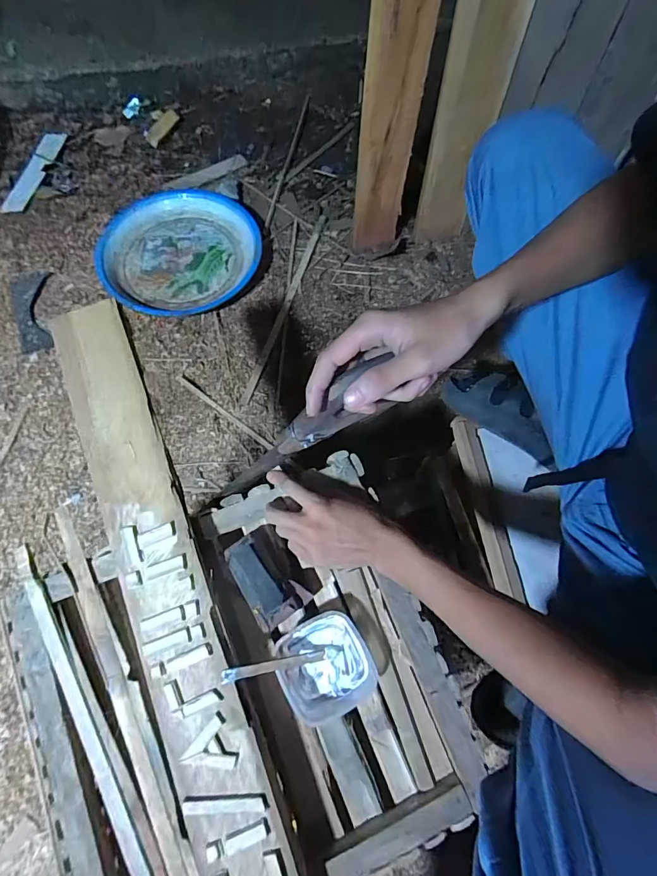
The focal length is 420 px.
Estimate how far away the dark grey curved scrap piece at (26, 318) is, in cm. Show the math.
Endpoints: (30, 272), (31, 354)
True size ≈ 19.3 cm
Size in pixels = sqrt((31 - 30)^2 + (354 - 272)^2) = 82 px
Distance from the camera = focal length * true size / size in pixels = 420 * 19.3 / 82 = 98.9 cm
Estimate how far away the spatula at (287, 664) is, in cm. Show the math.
Endpoints: (221, 678), (342, 647)
True size ≈ 13.0 cm
Size in pixels = sqrt((342 - 221)^2 + (678 - 647)^2) = 125 px
Distance from the camera = focal length * true size / size in pixels = 420 * 13.0 / 125 = 43.7 cm
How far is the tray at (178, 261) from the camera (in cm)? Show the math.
Endpoints: (93, 253), (263, 253)
True size ≈ 41.9 cm
Size in pixels = 263 - 93 = 170 px
Distance from the camera = focal length * true size / size in pixels = 420 * 41.9 / 170 = 103.5 cm
